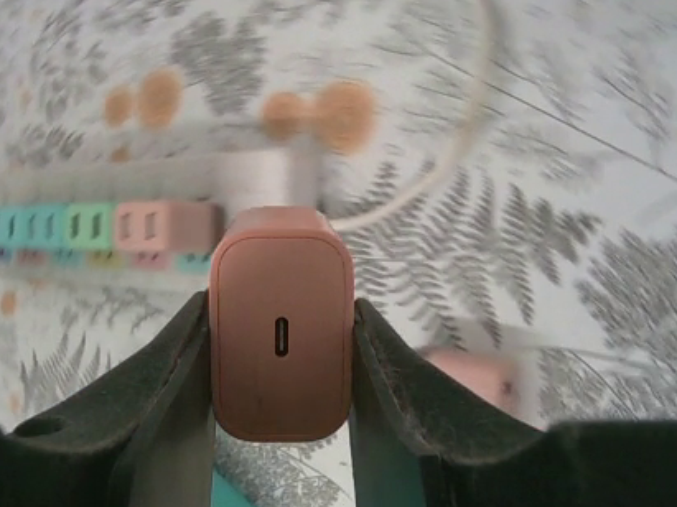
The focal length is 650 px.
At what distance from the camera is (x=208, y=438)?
0.291 ft

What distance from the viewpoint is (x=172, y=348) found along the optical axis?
10.6 centimetres

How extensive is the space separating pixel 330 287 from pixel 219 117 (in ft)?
0.951

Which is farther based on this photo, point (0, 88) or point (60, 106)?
point (0, 88)

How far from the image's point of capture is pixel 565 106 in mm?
281

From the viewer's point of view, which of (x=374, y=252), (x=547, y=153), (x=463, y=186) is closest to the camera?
(x=547, y=153)

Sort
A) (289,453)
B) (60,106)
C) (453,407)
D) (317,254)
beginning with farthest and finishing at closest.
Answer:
(60,106) > (289,453) > (317,254) > (453,407)

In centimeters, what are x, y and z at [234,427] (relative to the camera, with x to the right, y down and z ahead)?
(-2.0, 3.3, 12.3)

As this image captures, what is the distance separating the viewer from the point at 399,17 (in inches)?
12.76

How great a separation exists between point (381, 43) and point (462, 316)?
14.3 centimetres

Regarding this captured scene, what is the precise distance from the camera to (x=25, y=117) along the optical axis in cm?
50.5

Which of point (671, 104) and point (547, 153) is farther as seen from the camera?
point (547, 153)

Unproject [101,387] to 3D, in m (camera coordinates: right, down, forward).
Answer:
(-0.033, 0.019, 0.089)

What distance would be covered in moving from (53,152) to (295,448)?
0.297 meters

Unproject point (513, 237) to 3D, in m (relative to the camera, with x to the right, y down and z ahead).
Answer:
(0.077, -0.007, 0.294)

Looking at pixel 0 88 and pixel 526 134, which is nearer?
pixel 526 134

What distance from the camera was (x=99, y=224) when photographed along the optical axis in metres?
0.333

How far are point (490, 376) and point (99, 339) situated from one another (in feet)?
0.952

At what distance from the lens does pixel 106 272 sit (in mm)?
399

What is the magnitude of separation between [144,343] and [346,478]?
35.2 centimetres

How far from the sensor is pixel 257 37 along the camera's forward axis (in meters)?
0.374

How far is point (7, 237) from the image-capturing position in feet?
1.257

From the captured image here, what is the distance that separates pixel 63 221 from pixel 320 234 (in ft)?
0.893
